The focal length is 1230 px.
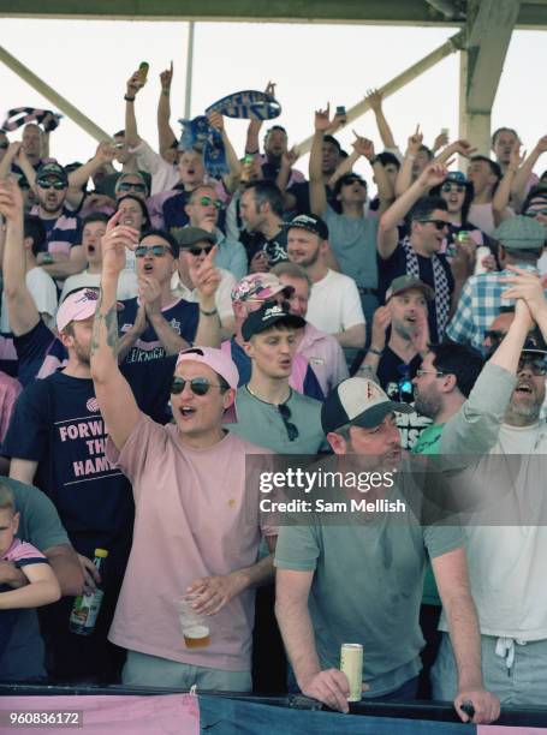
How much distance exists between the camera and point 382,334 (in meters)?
6.82

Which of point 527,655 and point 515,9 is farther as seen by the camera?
point 515,9

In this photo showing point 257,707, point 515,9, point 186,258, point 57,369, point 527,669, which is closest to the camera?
point 257,707

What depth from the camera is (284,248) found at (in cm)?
780

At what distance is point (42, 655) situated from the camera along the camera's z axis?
4488 mm

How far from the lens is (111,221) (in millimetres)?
5039

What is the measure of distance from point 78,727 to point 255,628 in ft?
4.13

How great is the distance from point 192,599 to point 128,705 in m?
0.75

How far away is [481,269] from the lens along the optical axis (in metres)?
8.07

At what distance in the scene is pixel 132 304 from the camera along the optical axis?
22.7ft

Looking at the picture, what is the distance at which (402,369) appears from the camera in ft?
22.1

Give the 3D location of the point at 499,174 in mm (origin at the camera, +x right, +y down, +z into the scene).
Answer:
(1903, -1625, 10383)

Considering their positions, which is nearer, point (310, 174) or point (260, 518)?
point (260, 518)

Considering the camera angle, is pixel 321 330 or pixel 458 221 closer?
pixel 321 330

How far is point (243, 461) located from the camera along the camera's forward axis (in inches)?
193

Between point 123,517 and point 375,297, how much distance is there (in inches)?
148

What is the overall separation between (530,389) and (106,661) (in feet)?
6.72

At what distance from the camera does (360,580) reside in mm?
4516

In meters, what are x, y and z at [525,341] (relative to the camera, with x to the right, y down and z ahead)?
(1.12, -0.11, 5.45)

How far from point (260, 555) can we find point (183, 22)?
9121 millimetres

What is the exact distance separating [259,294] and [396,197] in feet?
12.0

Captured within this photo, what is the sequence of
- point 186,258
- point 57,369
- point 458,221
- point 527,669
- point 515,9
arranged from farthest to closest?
1. point 515,9
2. point 458,221
3. point 186,258
4. point 57,369
5. point 527,669

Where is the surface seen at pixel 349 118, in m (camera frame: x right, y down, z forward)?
(0.82, -2.69, 13.32)
